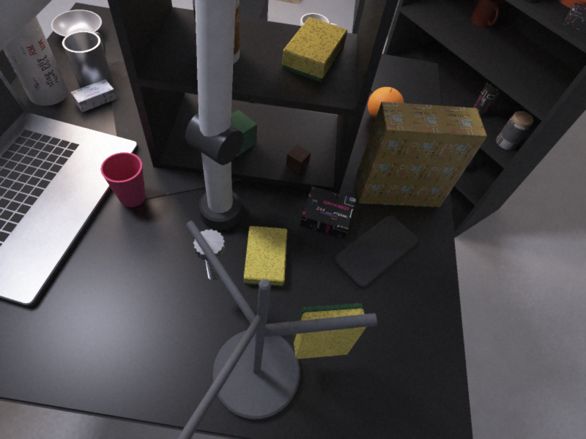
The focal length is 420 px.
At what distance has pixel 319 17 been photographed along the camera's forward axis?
39.60 inches

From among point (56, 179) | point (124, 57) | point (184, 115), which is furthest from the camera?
point (184, 115)

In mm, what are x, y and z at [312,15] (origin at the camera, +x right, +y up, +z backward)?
(46, 484, -1003)

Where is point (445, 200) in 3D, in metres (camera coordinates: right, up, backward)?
(0.299, 0.037, -0.828)

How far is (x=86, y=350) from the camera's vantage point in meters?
0.61

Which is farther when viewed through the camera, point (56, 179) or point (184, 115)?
point (184, 115)

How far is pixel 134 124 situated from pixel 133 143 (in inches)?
2.58

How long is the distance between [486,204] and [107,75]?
1.33 m

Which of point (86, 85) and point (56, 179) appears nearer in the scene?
point (56, 179)

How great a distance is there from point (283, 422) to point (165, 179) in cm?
46.8

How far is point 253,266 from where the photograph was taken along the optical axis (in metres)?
0.68

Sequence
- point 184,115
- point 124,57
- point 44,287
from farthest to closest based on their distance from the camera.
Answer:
1. point 184,115
2. point 44,287
3. point 124,57

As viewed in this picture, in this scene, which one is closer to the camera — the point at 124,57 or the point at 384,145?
the point at 124,57

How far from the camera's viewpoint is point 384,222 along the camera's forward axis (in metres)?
0.78

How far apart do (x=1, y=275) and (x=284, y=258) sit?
1.426 feet

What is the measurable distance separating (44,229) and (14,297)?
120 mm

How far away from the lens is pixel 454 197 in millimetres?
1833

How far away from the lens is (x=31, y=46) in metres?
0.77

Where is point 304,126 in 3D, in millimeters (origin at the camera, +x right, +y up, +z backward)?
(24, 195, -882)

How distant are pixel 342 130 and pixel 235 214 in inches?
9.86

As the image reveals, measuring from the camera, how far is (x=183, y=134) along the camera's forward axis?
0.84 meters

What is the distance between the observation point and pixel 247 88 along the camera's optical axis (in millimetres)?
645

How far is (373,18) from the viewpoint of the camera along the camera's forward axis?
57.9 cm
